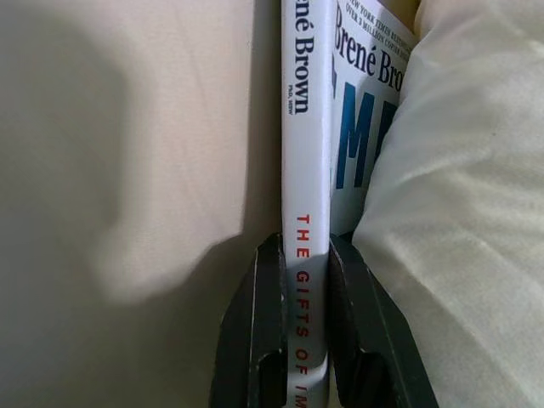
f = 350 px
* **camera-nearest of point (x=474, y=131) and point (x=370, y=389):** Point (x=370, y=389)
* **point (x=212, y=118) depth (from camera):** 3.6 in
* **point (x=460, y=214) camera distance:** 3.7 in
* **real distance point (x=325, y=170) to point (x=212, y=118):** 1.3 in
